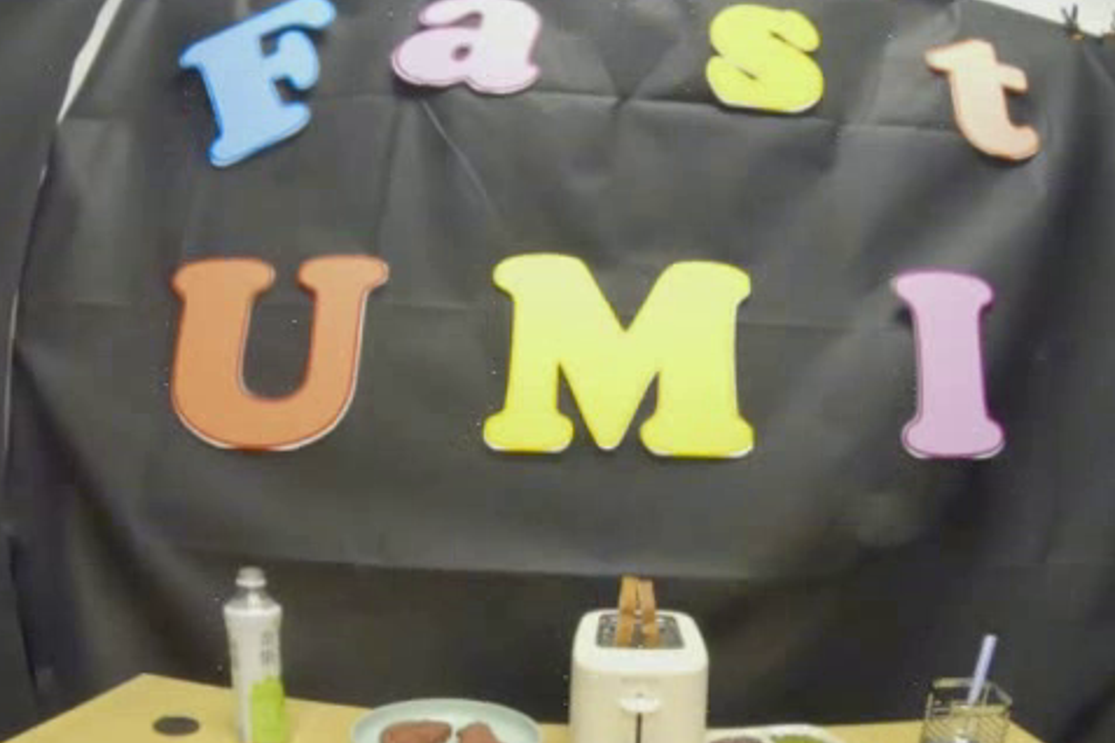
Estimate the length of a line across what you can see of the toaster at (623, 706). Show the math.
Actual size: about 12.0 cm
Edge pixels: (571, 706), (707, 706)
Size in pixels = 707 - 571 = 136 px
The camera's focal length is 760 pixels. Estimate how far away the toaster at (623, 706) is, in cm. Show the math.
Distance = focal length * actual size / size in pixels = 760 * 12.0 / 136 = 67.1 cm
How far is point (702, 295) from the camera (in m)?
0.955
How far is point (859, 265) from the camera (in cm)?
95.2
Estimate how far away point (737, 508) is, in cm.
93.1
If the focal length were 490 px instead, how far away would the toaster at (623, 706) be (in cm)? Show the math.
Distance = focal length * actual size / size in pixels = 490 * 12.0 / 136 = 43.2 cm
